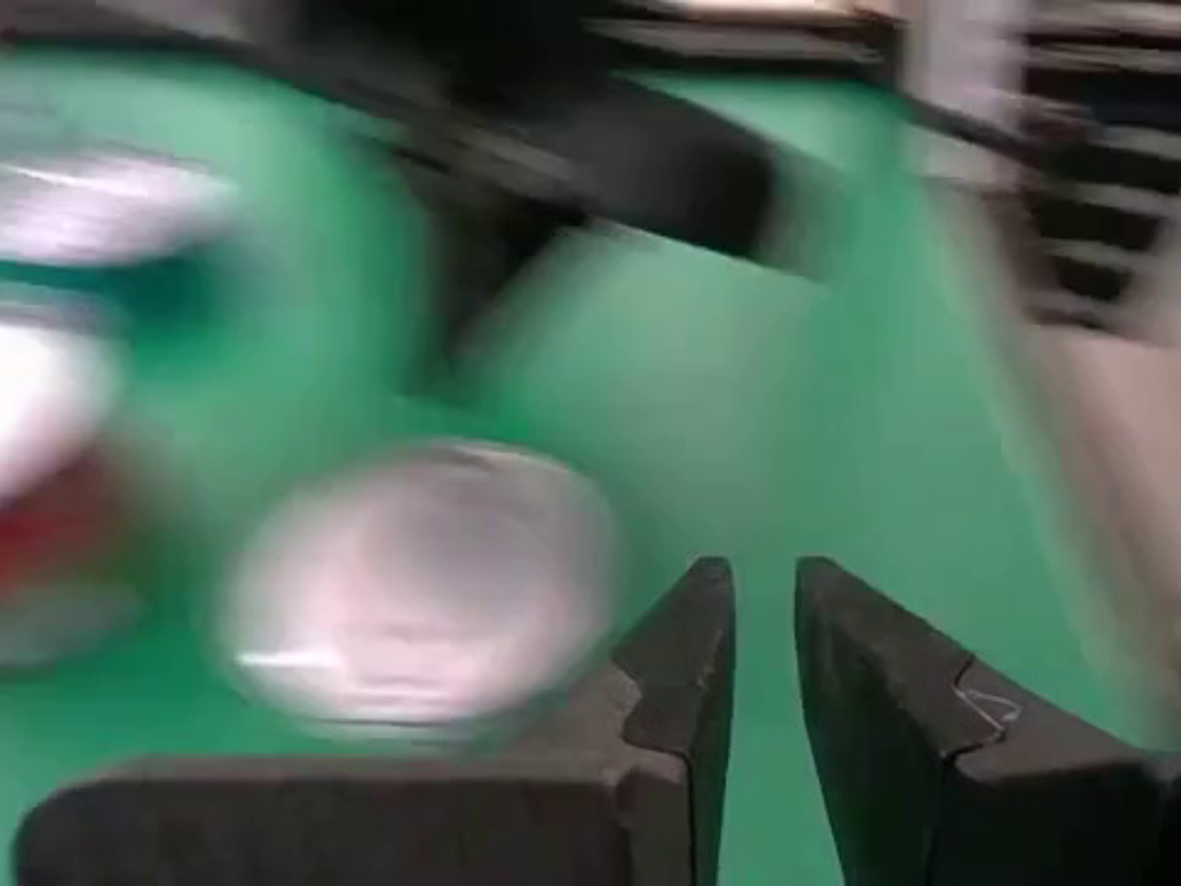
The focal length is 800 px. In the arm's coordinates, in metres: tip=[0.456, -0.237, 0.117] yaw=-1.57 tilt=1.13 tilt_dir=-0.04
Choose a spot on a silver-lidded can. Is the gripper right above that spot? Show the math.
Silver-lidded can: at (421, 594)
Where the gripper would land: (696, 863)
Error right in the image ≈ -0.079 m
Error up in the image ≈ 0.066 m
Image right, in the arm's axes = (cos(yaw), sin(yaw)) = (cos(-1.57), sin(-1.57)) = (0.001, -1.000)
Image up, in the arm's axes = (-sin(yaw), cos(yaw)) = (1.000, 0.001)
Move = error right · image right + error up · image up = -0.079 · (0.001, -1.000) + 0.066 · (1.000, 0.001) = (0.066, 0.079) m
New position = tip + move = (0.456, -0.237) + (0.066, 0.079) = (0.522, -0.158) m
Distance to move = √(0.066² + 0.079²) = 0.103 m
Lined up (within 0.02 m)? 0.103 ≥ 0.02, so no
